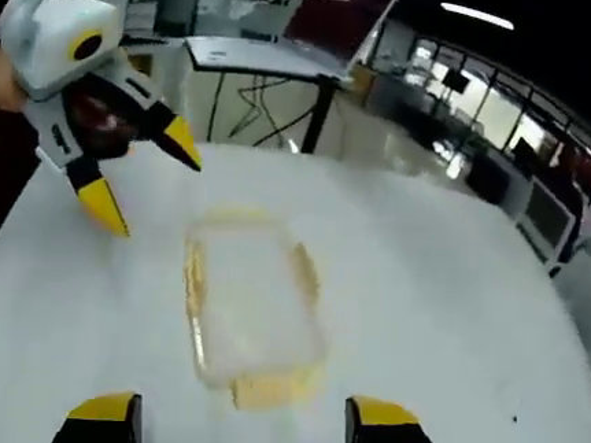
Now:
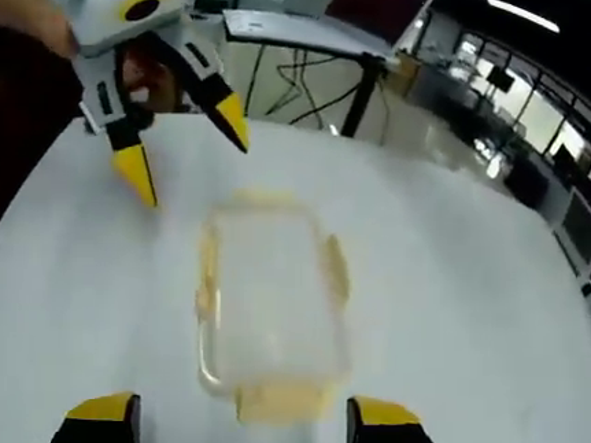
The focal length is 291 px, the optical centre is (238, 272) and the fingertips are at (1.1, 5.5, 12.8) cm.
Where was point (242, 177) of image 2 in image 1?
[212, 197]
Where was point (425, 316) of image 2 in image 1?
[393, 309]
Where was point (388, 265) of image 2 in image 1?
[354, 267]
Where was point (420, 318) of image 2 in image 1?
[388, 312]
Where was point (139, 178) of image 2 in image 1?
[106, 211]
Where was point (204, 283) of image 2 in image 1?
[193, 287]
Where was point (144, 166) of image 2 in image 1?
[110, 198]
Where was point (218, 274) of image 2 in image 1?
[206, 279]
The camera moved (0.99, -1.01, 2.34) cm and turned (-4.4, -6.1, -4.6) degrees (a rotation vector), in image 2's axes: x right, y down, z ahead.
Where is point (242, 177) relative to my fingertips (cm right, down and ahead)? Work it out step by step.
Match in image 1: (212, 197)
Lens distortion: small
Without the rotation = (212, 197) rotated by (4.4, 6.1, 4.6) degrees = (250, 172)
Disparity in x = 250 − 242 = 8 px, too small to triangulate
Estimated depth ≈ 30.4 cm
Right of the camera ≈ 0.4 cm
Down from the camera ≈ -10.2 cm
From the fingertips = (right, down, depth) − fingertips = (0.4, -10.2, 30.4) − (1.1, 5.5, 12.8) = (-0.7, -15.7, 17.6) cm
Is that point where the fingertips would close? no
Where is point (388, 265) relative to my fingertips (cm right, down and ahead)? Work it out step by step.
Match in image 1: (354, 267)
Lens distortion: too large to triangulate
Estimated depth ≈ 26.0 cm
Right of the camera ≈ 14.8 cm
Down from the camera ≈ -0.7 cm
From the fingertips = (right, down, depth) − fingertips = (14.8, -0.7, 26.0) − (1.1, 5.5, 12.8) = (13.7, -6.2, 13.2) cm
Is that point where the fingertips would close? no
